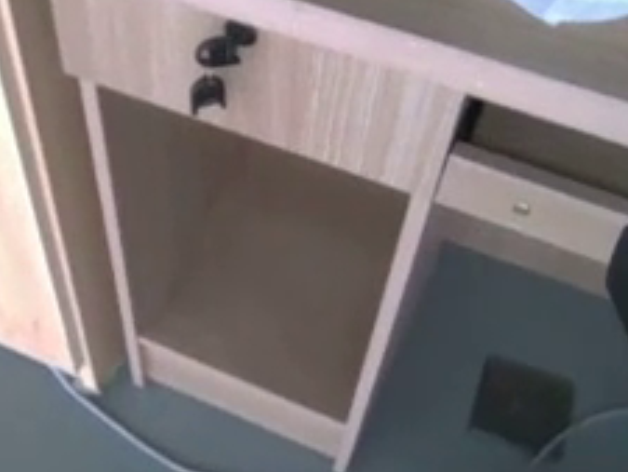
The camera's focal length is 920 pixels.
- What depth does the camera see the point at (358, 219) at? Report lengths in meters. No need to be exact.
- around 1.20 meters
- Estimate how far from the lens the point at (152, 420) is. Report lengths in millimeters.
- around 1157 millimeters
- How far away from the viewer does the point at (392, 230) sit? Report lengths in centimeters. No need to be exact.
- around 120 centimeters
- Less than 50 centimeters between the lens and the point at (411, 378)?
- no
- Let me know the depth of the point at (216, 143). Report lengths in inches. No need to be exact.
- around 42 inches
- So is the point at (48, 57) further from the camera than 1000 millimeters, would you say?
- no
